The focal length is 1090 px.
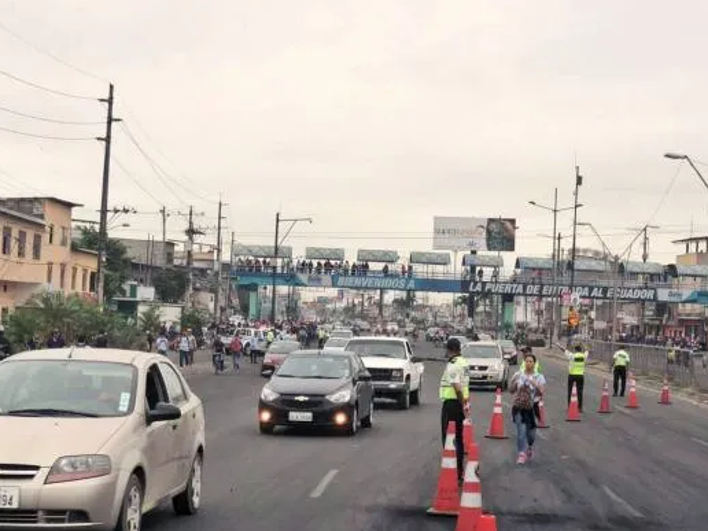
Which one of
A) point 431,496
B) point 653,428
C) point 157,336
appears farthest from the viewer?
point 157,336

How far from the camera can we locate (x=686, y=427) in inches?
944

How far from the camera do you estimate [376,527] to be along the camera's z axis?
33.2ft

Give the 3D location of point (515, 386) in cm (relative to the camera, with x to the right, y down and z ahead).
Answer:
(231, 173, 1558)

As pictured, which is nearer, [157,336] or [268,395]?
[268,395]

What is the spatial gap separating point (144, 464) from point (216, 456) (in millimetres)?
7318

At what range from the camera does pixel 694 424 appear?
24.9 m

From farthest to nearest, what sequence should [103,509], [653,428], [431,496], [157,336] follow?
[157,336] > [653,428] > [431,496] > [103,509]

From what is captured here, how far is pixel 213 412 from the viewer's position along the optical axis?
24.3 m

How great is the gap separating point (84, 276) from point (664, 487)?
2298 inches

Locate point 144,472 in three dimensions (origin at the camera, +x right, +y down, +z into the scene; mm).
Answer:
(-1637, 1621, 8541)

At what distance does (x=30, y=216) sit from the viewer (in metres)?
56.7

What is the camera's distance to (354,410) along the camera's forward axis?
19.1 meters

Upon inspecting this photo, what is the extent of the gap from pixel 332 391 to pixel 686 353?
1006 inches

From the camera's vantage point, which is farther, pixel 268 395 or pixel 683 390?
pixel 683 390

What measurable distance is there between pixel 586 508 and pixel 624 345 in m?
39.2

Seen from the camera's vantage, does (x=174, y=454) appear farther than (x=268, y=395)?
No

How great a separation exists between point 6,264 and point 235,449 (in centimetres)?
3841

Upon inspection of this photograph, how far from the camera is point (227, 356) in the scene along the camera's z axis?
60002 mm

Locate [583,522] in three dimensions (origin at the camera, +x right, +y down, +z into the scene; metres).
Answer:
(2.29, 2.56, 10.82)

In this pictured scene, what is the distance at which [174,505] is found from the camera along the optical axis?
1032 centimetres

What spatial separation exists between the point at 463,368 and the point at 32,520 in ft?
23.2

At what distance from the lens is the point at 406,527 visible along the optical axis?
33.3ft
